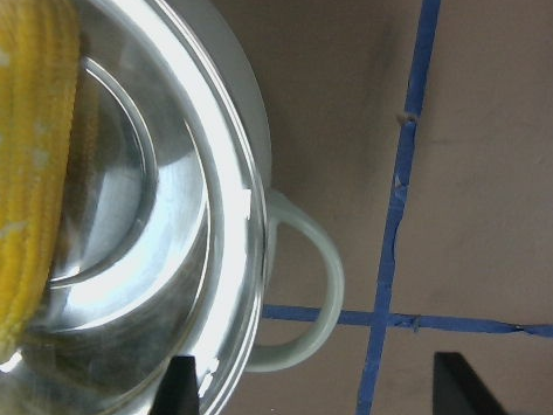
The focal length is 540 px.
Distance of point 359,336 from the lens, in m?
0.357 meters.

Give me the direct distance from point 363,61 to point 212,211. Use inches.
5.9 inches.

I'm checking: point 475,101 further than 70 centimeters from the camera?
No.

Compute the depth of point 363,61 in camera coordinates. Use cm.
30.0 centimeters.

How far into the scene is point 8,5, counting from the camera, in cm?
19.7 centimeters.

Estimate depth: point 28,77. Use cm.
20.8 centimeters.

